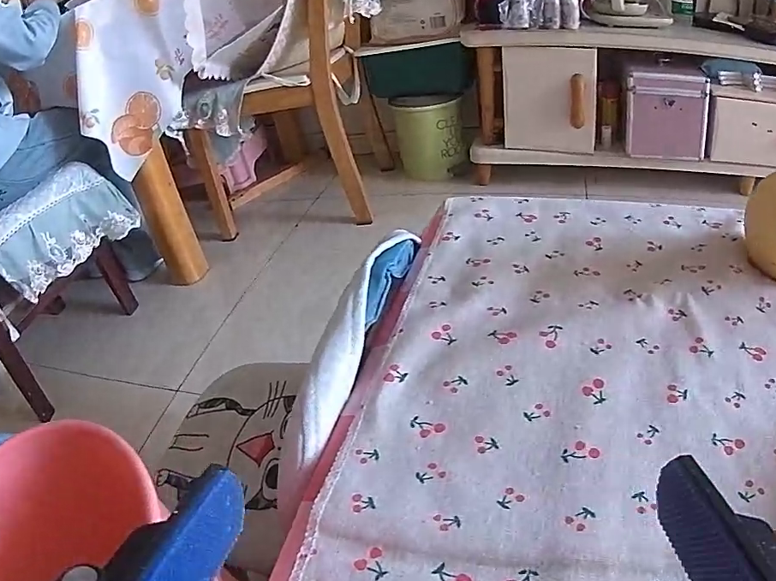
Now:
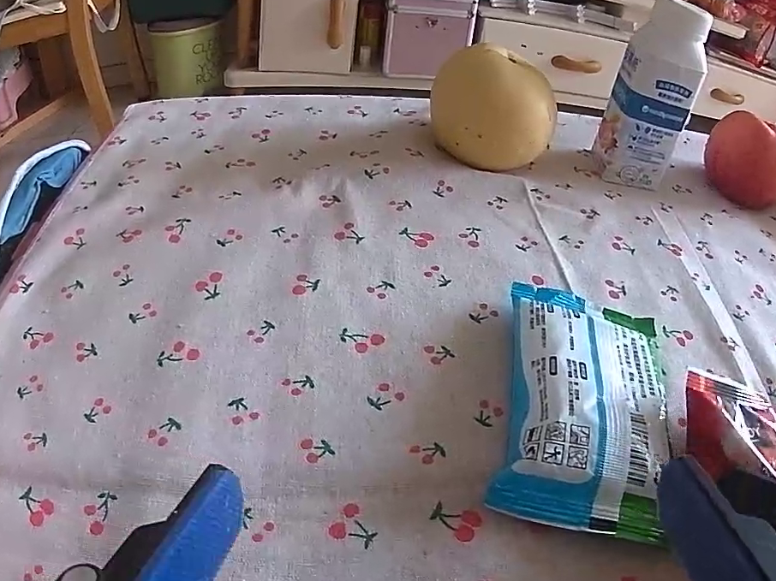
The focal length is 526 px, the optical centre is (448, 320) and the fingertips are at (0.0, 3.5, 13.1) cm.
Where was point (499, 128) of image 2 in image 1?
out of view
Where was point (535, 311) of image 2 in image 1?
out of view
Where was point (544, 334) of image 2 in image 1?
out of view
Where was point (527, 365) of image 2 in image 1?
out of view
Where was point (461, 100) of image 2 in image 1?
[774, 224]
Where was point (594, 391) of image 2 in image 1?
out of view
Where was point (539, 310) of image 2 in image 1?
out of view
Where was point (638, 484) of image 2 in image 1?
out of view
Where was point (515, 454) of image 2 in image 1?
out of view
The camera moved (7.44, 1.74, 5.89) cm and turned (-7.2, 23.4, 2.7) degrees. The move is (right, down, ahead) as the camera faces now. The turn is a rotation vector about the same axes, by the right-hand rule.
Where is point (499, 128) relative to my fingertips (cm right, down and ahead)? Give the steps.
Same point in image 1: out of view, so can't triangulate
Depth by eye ≈ 29.4 cm
Right of the camera ≈ 3.0 cm
Down from the camera ≈ -11.3 cm
From the fingertips = (right, down, depth) − fingertips = (3.0, -11.3, 29.4) − (0.0, 3.5, 13.1) = (3.0, -14.8, 16.3) cm
Would closing now pinch that exact spot? no
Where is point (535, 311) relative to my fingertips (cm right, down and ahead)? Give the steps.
Same point in image 1: out of view, so can't triangulate
Depth by eye ≈ 22.3 cm
Right of the camera = (x − centre x) × depth / focal length = (535 − 448) × 22.3 / 526 = 3.7 cm
Down from the camera = (y − centre y) × depth / focal length = (311 − 320) × 22.3 / 526 = -0.4 cm
From the fingertips = (right, down, depth) − fingertips = (3.7, -0.4, 22.3) − (0.0, 3.5, 13.1) = (3.7, -3.9, 9.2) cm
Would closing now pinch that exact spot? no
